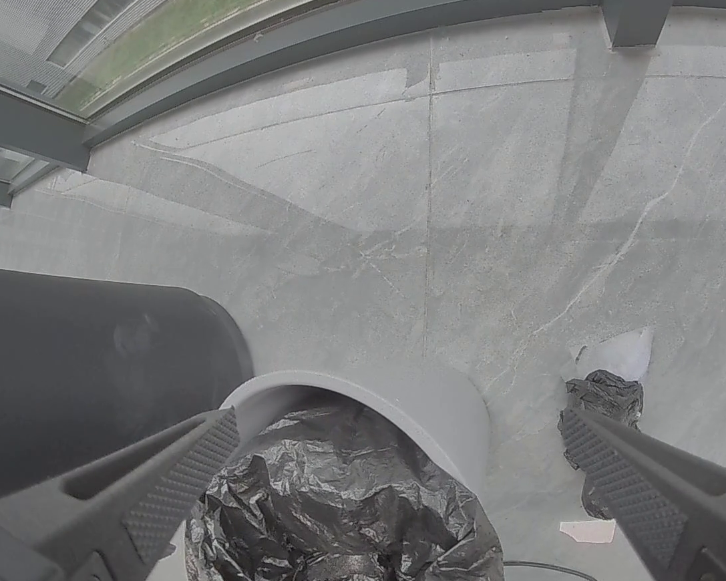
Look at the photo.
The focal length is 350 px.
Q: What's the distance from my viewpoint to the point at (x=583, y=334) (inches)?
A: The point at (x=583, y=334) sits about 13.4 inches away.
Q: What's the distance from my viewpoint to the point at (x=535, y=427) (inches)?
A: The point at (x=535, y=427) sits about 14.5 inches away.
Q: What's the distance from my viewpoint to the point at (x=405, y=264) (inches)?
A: The point at (x=405, y=264) sits about 17.1 inches away.
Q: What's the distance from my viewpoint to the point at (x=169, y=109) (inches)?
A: The point at (x=169, y=109) sits about 27.6 inches away.
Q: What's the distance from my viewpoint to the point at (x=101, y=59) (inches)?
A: The point at (x=101, y=59) sits about 22.2 inches away.
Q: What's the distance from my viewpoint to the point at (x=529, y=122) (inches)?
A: The point at (x=529, y=122) sits about 14.0 inches away.
